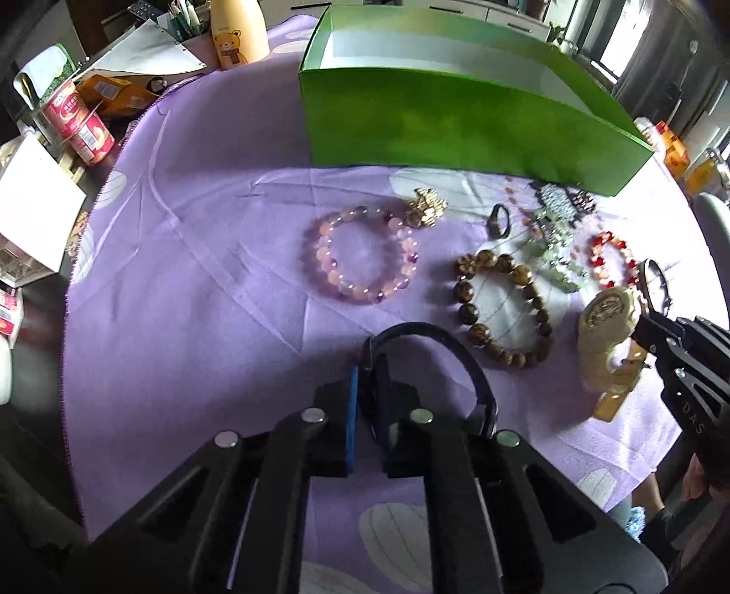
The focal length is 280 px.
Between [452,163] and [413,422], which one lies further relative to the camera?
[452,163]

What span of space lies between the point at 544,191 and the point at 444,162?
85mm

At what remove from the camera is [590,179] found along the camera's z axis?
0.541 feet

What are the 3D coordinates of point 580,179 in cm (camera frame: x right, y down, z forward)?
(17.8, -9.1, 16.8)

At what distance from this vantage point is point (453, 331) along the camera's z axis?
0.136 meters

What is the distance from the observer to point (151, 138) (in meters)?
0.197

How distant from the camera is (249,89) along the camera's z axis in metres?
0.220

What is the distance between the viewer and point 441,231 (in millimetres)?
157

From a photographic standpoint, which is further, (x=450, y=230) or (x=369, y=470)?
(x=450, y=230)

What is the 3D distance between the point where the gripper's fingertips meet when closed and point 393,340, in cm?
1.8

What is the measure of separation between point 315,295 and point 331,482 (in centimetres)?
9.5

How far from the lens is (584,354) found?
120 millimetres

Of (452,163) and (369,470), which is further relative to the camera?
(452,163)

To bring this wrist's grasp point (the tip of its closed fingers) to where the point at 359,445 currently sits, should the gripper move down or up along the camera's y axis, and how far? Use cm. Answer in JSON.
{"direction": "down", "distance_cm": 3.8}

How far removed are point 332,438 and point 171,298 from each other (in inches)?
5.18

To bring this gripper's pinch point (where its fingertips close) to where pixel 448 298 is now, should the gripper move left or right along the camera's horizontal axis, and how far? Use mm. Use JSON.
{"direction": "right", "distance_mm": 44}

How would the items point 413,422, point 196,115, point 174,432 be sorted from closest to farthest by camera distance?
point 413,422
point 174,432
point 196,115

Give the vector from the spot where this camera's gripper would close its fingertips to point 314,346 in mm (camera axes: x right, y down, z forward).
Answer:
(-24, -7, 2)

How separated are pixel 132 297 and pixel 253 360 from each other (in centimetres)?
10.3

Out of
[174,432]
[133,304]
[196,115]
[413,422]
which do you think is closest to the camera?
[413,422]

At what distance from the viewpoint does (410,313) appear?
0.140m

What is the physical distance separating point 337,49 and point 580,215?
0.302 meters

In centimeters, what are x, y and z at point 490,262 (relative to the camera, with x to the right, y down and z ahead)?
(6.9, -1.5, 14.4)

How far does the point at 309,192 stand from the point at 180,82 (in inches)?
12.43

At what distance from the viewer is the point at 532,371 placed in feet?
0.421

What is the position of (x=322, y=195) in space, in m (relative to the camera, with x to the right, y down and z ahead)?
(-0.026, -0.058, 0.164)

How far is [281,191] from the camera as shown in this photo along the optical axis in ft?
0.542
